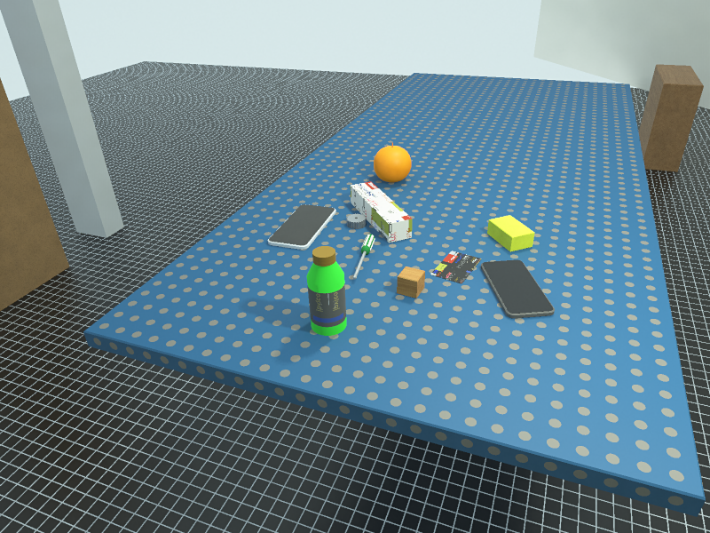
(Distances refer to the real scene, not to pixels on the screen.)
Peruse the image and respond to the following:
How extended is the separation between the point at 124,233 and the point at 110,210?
123mm

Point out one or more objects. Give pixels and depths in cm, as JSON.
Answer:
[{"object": "phone", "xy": [302, 226], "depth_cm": 98.7}, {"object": "card", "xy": [456, 266], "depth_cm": 86.8}, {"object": "cube", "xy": [410, 282], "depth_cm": 78.6}, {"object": "bottle", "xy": [327, 293], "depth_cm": 69.2}]

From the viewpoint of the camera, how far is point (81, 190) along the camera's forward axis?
2.441 m

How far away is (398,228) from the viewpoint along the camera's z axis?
935 mm

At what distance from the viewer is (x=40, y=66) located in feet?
7.071

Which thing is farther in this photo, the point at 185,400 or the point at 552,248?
the point at 185,400

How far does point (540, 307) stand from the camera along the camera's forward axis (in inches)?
29.72

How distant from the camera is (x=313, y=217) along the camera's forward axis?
3.348 feet

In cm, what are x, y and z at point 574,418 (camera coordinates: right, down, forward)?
(24.4, 16.9, 59.3)

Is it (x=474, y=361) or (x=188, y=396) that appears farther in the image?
(x=188, y=396)

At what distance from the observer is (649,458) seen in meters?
0.546

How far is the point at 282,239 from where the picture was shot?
37.36 inches

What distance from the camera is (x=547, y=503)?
4.280 feet

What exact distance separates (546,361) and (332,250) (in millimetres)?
305

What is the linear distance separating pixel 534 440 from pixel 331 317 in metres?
0.290

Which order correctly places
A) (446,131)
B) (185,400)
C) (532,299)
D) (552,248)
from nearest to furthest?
(532,299) < (552,248) < (446,131) < (185,400)

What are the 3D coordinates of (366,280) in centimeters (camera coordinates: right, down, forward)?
(1.9, 2.2, 84.4)

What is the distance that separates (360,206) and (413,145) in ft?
1.357
